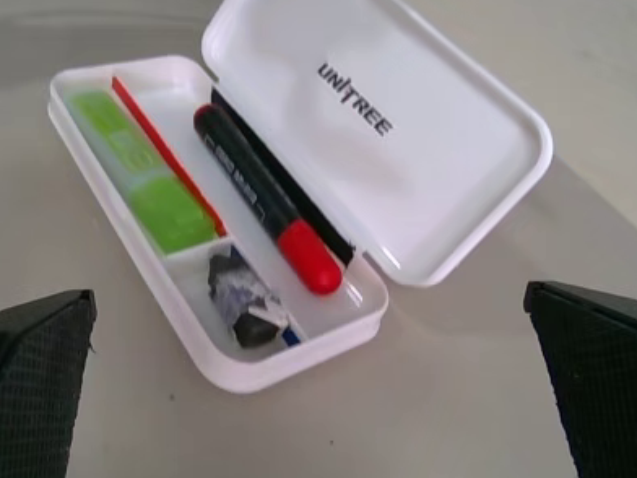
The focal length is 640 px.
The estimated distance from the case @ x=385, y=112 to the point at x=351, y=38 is 4.3 cm.
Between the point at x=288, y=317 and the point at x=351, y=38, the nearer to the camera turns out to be the point at x=288, y=317.
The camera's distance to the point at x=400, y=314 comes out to 28.7 cm.
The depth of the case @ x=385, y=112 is 29.3 cm.
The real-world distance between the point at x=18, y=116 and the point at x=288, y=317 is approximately 18.6 cm.
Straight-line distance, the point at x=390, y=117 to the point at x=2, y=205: 17.8 cm.
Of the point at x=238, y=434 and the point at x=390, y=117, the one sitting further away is the point at x=390, y=117.
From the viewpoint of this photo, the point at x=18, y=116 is 31.8 cm away.
